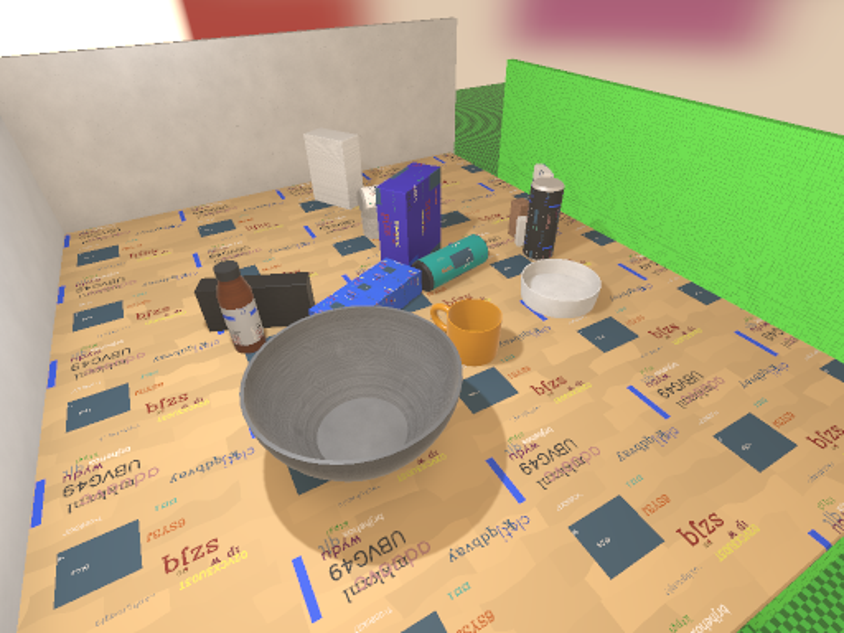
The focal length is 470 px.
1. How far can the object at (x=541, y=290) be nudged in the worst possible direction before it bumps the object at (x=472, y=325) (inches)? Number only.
3.7
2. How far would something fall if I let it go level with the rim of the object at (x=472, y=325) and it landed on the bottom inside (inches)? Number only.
2.0
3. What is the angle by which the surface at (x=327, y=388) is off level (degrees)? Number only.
49
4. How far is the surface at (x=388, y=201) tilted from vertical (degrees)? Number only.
0
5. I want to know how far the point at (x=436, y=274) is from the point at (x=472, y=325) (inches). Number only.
4.4
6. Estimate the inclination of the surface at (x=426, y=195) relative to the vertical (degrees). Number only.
0
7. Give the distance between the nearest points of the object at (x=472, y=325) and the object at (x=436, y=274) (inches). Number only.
3.1
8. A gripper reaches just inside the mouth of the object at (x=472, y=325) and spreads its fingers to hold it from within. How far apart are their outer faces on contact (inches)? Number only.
2.7
